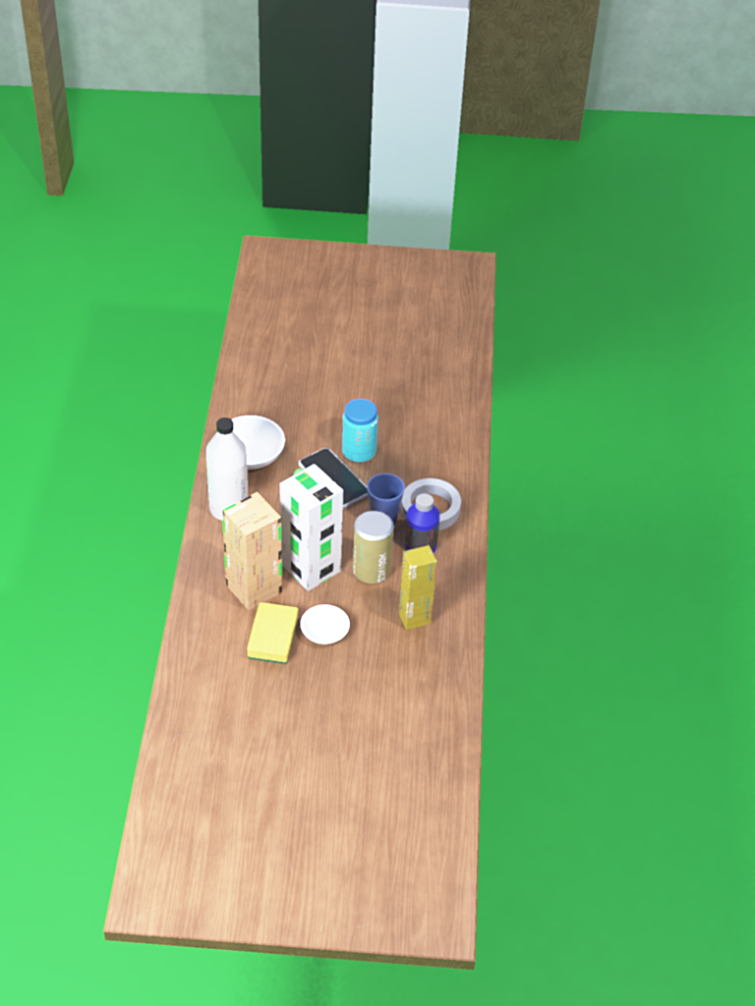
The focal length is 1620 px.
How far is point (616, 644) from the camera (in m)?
3.813
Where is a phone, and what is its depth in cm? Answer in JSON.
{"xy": [337, 475], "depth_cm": 296.2}
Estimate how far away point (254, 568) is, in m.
2.680
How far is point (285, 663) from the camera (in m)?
2.672
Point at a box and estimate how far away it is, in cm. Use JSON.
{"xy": [417, 586], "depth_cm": 265.5}
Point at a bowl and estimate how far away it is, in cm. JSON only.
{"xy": [324, 624], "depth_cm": 272.9}
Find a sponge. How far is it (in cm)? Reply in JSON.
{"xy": [272, 633], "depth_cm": 268.2}
